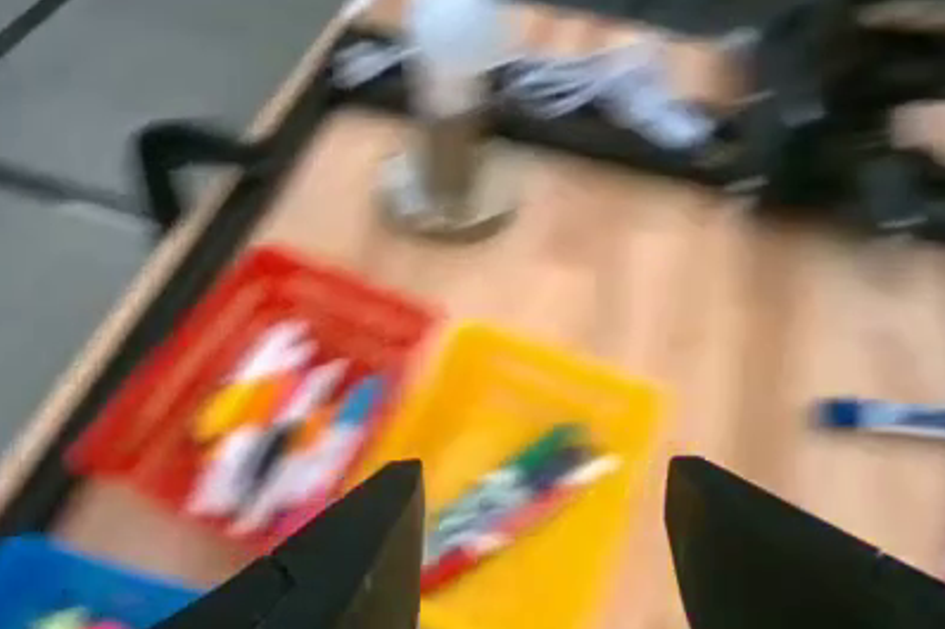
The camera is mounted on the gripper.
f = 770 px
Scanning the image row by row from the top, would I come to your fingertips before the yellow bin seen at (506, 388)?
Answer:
No.
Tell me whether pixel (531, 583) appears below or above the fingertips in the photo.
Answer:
Below.
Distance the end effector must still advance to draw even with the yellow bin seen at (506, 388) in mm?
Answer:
295 mm.
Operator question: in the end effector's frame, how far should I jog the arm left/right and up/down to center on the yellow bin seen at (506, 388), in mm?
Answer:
2 mm right, 101 mm down.
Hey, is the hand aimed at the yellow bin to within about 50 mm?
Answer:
No.
